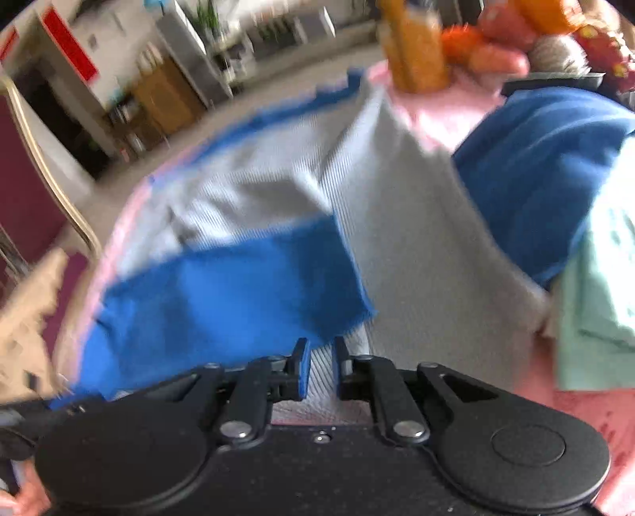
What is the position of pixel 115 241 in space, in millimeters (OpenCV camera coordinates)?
(-400, -62, 462)

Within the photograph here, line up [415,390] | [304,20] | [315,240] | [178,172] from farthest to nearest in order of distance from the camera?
[304,20] > [178,172] > [315,240] > [415,390]

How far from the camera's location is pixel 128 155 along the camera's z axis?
6.646 ft

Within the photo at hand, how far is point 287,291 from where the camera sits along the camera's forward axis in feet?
0.732

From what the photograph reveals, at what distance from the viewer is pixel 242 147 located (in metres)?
0.406

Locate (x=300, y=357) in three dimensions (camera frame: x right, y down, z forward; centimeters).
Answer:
(-0.8, 3.0, 10.5)

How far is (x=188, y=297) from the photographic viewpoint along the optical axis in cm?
24.0

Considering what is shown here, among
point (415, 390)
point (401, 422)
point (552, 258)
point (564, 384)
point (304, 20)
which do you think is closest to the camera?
point (401, 422)

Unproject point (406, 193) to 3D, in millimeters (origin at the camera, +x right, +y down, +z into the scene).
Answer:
(70, -68, 236)

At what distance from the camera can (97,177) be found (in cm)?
277.3

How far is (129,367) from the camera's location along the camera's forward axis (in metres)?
0.244

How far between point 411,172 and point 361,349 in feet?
0.531

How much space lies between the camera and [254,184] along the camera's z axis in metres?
0.292

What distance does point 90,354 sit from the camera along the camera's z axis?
263 millimetres

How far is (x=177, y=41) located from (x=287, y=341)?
7.762ft

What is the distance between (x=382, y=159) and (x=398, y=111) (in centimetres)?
9.3

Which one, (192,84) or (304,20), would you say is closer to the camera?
(304,20)

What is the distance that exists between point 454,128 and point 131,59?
2.665 m

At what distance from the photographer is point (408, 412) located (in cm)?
6.1

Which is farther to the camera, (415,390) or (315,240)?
(315,240)

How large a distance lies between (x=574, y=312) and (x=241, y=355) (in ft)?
0.700

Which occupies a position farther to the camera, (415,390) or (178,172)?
(178,172)

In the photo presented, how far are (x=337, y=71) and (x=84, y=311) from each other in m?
1.832
